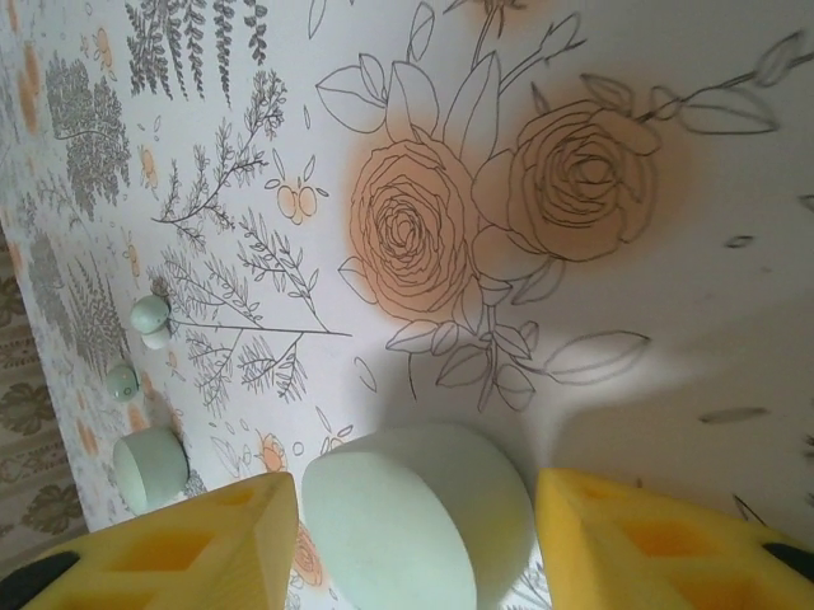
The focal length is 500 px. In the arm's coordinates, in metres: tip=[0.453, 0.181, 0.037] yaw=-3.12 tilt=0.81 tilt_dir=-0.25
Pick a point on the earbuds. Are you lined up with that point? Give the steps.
Earbuds: pixel (122, 379)
Where the gripper would land if lowered vertically: (417, 493)
Offset right in the image ≈ -0.261 m
Offset up in the image ≈ -0.054 m (measured in the arm's xy plane; from this camera angle, the point appears above the landing spot)
Image right, in the arm's axes = (cos(yaw), sin(yaw)) = (cos(-3.12), sin(-3.12)) = (-1.000, -0.022)
Image up, in the arm's axes = (-sin(yaw), cos(yaw)) = (0.022, -1.000)
Move = offset right × image right + offset up × image up = -0.261 × (-1.000, -0.022) + (-0.054) × (0.022, -1.000) = (0.260, 0.060) m
Goal = tip + move = (0.453, 0.181) + (0.260, 0.060) = (0.713, 0.241) m
Length of the move = √(0.260² + 0.060²) = 0.267 m
Lined up (within 0.02 m)? 0.267 ≥ 0.02, so no
